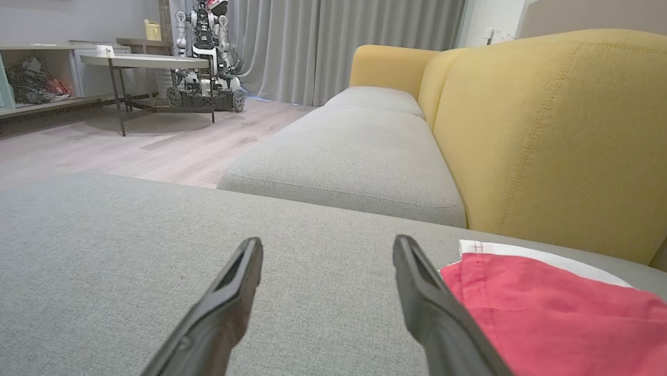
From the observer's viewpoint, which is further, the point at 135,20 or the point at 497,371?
the point at 135,20

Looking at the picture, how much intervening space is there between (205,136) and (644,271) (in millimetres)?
2108

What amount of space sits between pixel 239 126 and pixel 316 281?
225.6 centimetres

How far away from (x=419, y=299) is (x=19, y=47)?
8.316 ft

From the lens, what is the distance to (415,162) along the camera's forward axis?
0.83m

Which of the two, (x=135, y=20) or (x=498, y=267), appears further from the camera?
(x=135, y=20)

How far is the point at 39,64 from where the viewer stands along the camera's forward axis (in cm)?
197.6

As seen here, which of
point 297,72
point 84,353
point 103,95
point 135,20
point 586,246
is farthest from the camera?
point 297,72

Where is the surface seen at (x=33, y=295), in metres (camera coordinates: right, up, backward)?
(-0.268, -0.096, -0.272)

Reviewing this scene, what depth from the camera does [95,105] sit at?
98.95 inches

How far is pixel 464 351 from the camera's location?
7.2 cm

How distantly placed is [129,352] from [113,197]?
30.0cm

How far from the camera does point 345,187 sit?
0.68 m

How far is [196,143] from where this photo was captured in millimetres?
1932

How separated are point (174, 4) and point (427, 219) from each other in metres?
3.41

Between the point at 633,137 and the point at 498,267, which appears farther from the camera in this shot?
the point at 633,137

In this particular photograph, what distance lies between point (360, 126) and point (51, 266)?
90.2 cm

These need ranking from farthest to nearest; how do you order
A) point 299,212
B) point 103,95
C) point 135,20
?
point 135,20 > point 103,95 > point 299,212

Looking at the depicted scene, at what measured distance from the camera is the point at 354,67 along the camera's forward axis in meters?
2.68

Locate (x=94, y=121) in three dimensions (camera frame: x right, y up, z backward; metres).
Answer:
(-1.615, 0.447, -2.123)

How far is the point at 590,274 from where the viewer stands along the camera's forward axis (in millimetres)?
277

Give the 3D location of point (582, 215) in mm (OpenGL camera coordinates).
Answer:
(411, -46, -546)

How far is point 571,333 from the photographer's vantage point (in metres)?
0.22
